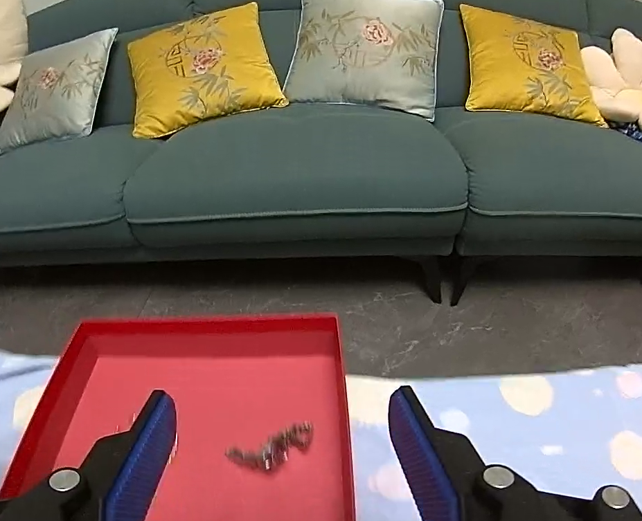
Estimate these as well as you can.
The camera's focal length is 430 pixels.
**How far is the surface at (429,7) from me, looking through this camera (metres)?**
1.03 m.

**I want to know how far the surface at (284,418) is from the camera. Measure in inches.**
13 in.

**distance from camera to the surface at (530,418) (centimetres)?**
30 cm.

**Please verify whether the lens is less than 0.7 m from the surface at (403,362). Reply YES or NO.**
NO.

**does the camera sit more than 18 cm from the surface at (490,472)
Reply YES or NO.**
NO.

